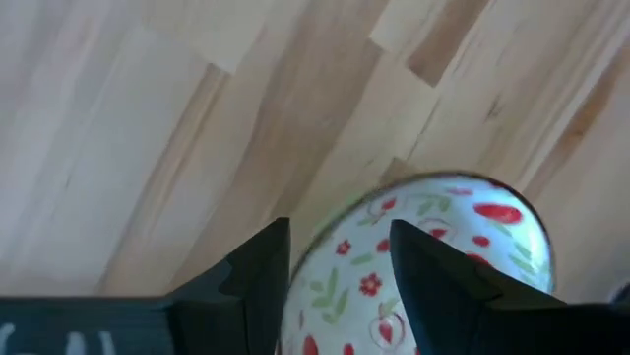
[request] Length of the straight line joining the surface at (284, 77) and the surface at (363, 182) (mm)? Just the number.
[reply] 66
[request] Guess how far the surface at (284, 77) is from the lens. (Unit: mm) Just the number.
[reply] 146
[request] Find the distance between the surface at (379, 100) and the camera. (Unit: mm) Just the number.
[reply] 159
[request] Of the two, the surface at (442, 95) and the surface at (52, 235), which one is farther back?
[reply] surface at (442, 95)
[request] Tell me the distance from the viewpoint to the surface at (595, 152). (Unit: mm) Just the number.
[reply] 198
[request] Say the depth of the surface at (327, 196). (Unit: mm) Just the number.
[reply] 164
